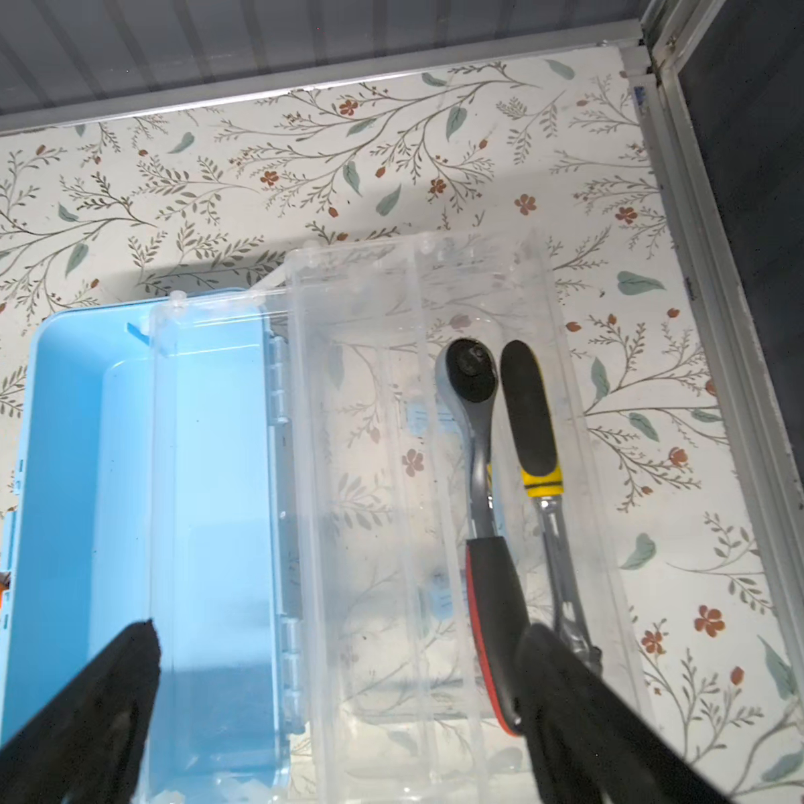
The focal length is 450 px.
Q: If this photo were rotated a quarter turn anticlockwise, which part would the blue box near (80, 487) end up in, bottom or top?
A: Bottom
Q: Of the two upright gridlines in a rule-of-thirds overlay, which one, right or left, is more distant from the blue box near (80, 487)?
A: Right
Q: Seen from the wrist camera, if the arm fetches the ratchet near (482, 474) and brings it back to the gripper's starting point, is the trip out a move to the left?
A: No
